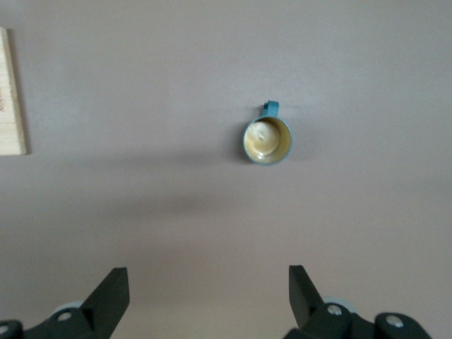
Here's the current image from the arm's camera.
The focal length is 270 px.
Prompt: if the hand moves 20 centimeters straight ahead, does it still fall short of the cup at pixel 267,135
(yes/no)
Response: yes

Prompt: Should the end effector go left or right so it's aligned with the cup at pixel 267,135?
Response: right

